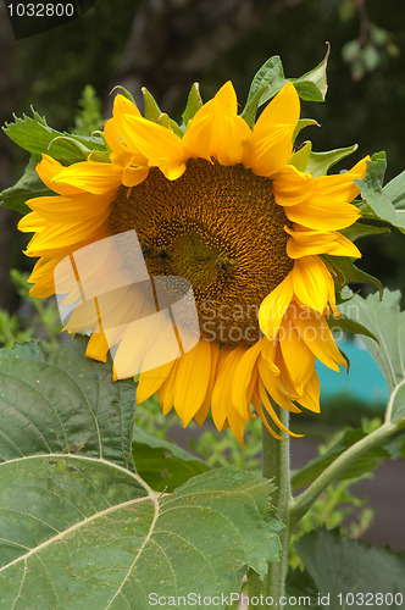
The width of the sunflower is 0.259 meters.
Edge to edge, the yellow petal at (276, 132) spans 0.025 meters.
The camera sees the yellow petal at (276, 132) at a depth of 0.712 meters.
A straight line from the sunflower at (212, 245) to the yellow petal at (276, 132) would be 0.113 meters long.
